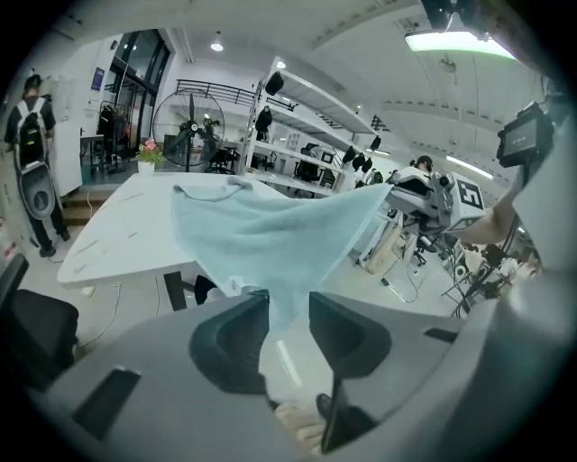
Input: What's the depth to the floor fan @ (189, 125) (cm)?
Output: 95.2 cm
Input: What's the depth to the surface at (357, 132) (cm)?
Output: 211.8 cm
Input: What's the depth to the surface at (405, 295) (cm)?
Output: 131.6 cm
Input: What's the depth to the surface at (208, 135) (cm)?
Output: 118.2 cm
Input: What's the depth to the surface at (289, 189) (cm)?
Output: 308.7 cm
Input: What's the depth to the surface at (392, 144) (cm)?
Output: 386.9 cm
